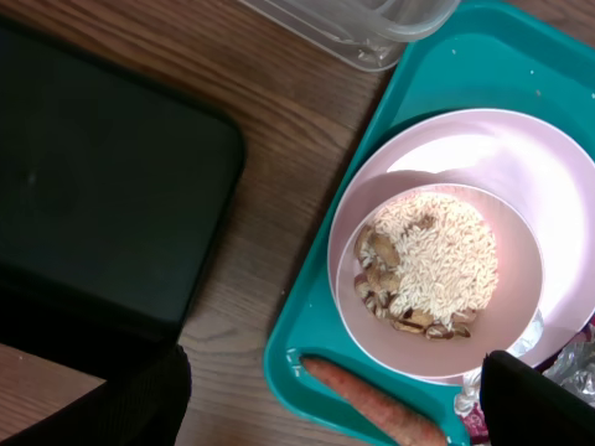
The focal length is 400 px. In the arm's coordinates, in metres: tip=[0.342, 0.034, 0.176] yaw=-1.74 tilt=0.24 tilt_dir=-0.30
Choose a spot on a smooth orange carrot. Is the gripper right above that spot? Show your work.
Smooth orange carrot: at (405, 426)
Where the gripper would land: (327, 220)
Error right in the picture: about 0.057 m
Error up in the picture: about -0.149 m
Picture right, in the arm's axes = (cos(yaw), sin(yaw)) = (cos(-1.74), sin(-1.74)) = (-0.168, -0.986)
Picture up, in the arm's axes = (-sin(yaw), cos(yaw)) = (0.986, -0.168)
Move = error right * picture right + error up * picture up = 0.057 * (-0.168, -0.986) + (-0.149) * (0.986, -0.168) = (-0.156, -0.031) m
New position = tip + move = (0.342, 0.034) + (-0.156, -0.031) = (0.186, 0.003) m
Distance to move = sqrt((-0.156)^2 + (-0.031)^2) = 0.159 m
Lined up (within 0.02 m)? 0.159 >= 0.02, so no
